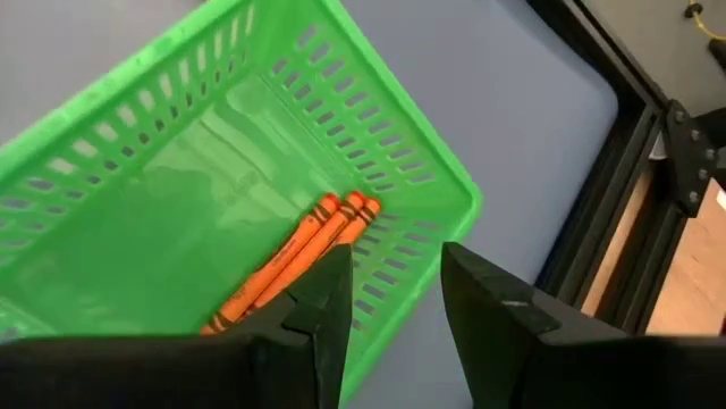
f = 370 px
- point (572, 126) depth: 241 mm
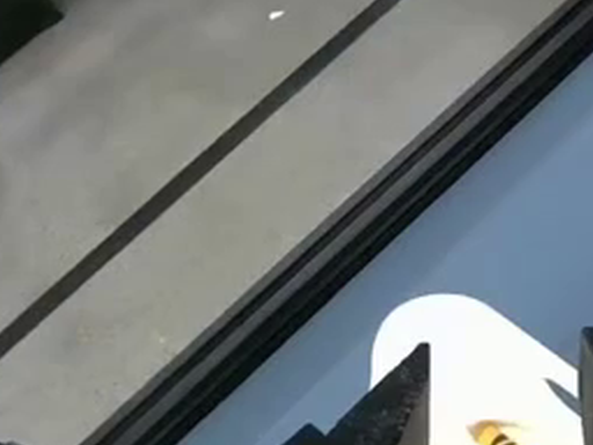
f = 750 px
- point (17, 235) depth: 1903 mm
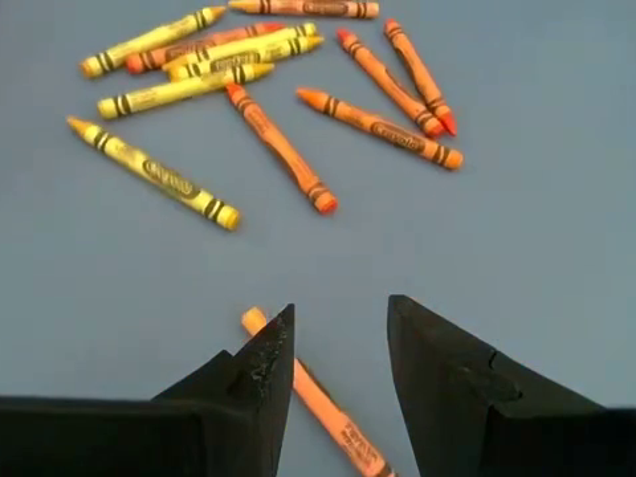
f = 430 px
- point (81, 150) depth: 183 mm
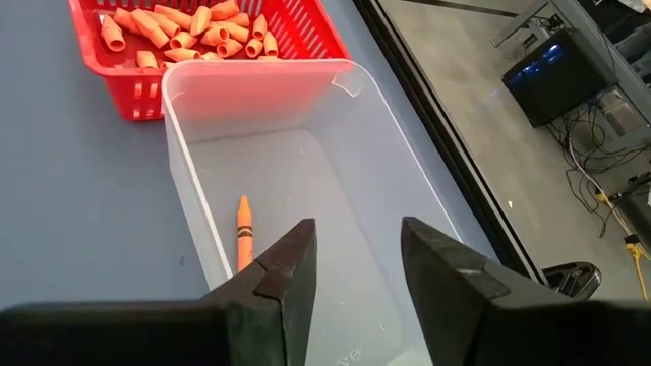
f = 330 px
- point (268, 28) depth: 277 mm
